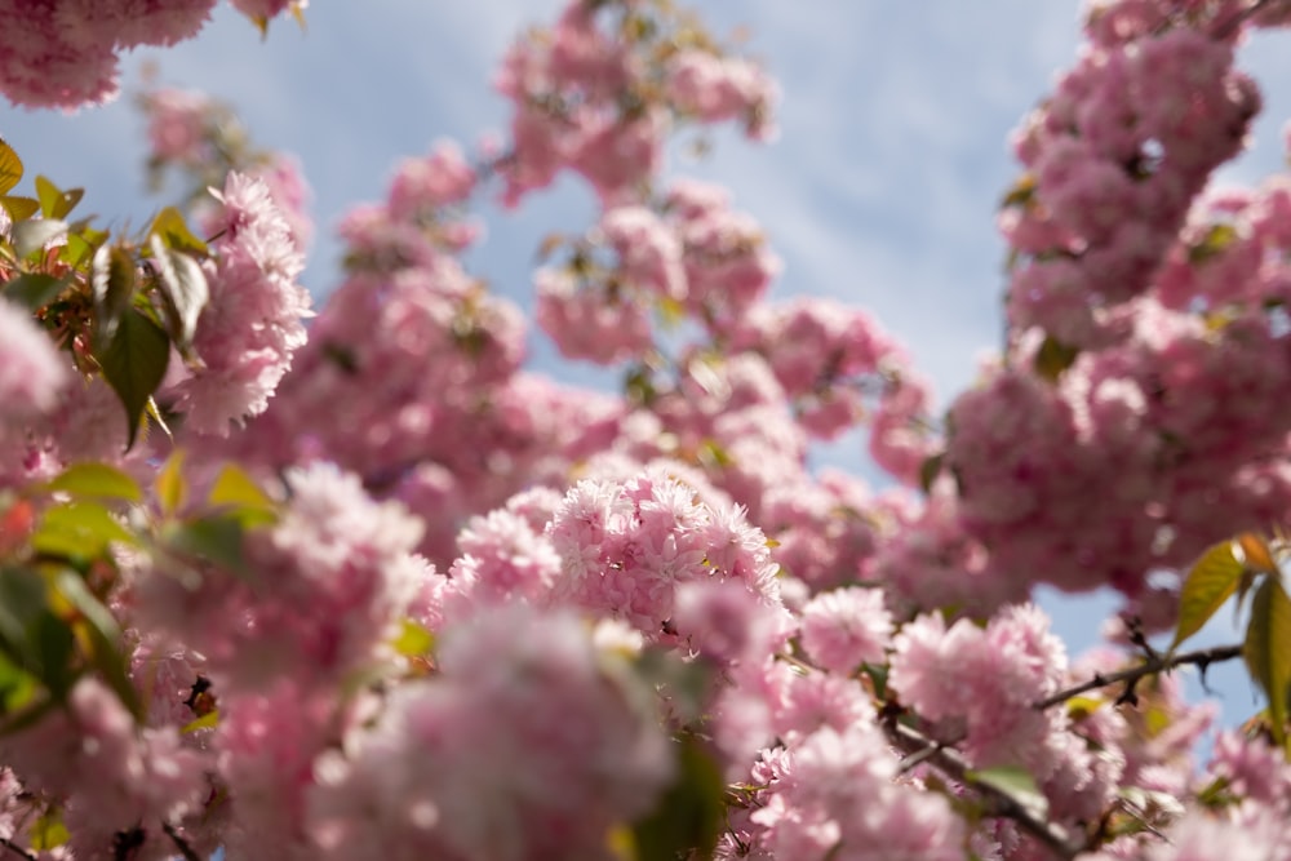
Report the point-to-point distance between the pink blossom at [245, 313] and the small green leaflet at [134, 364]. 5.9 cm
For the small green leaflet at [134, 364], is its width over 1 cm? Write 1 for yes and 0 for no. 1
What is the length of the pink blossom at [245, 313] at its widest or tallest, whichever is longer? 10.3 cm
